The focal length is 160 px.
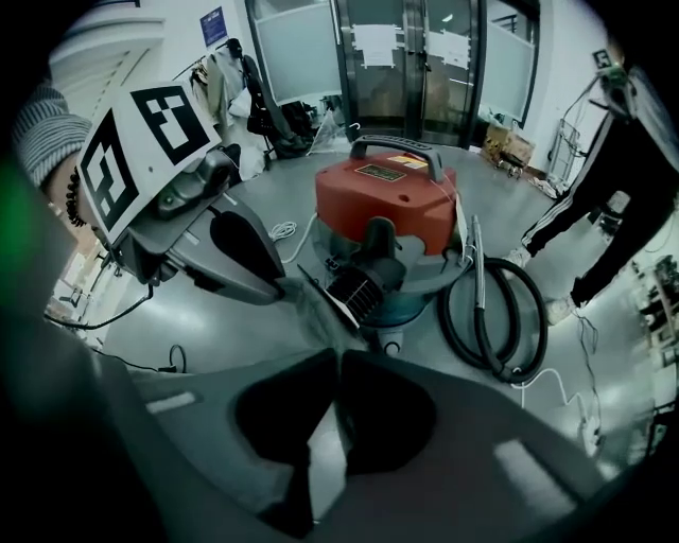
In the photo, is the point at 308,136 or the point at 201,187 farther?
the point at 308,136

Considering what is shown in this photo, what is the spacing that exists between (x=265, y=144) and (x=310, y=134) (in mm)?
643

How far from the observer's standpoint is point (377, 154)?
0.799 feet

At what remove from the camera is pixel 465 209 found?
0.848 meters

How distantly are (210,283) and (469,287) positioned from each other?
731mm

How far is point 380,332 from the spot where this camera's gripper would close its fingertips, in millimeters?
322

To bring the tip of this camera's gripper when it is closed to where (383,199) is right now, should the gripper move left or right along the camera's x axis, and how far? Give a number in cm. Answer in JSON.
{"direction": "right", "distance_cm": 4.8}

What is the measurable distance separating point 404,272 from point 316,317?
0.350 ft

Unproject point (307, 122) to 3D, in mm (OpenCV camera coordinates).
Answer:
(-466, -2071, 1748)

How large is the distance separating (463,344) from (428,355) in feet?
0.388

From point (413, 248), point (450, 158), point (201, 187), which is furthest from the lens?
point (450, 158)

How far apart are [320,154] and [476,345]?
2112 millimetres

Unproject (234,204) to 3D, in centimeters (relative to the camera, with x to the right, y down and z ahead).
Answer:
(-10.1, -6.3, 13.1)

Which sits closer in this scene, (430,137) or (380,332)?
(380,332)

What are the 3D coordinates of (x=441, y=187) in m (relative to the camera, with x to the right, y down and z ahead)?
(0.124, -0.102, 0.164)

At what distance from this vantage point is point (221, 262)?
10.0cm

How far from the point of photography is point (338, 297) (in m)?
0.142

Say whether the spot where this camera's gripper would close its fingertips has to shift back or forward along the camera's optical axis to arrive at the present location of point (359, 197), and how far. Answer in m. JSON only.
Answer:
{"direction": "forward", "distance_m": 0.049}

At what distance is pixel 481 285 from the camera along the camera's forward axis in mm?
422

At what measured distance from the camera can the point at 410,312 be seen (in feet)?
1.219

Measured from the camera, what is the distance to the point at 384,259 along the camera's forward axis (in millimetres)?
158

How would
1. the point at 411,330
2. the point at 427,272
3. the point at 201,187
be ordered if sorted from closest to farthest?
the point at 201,187 < the point at 427,272 < the point at 411,330

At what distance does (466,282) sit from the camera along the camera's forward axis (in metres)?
0.535

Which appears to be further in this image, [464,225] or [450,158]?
[450,158]

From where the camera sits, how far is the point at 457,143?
1646 mm

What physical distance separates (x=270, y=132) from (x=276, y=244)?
5.003ft

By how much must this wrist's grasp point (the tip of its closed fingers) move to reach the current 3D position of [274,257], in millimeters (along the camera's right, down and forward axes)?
(-59, -66, 46)
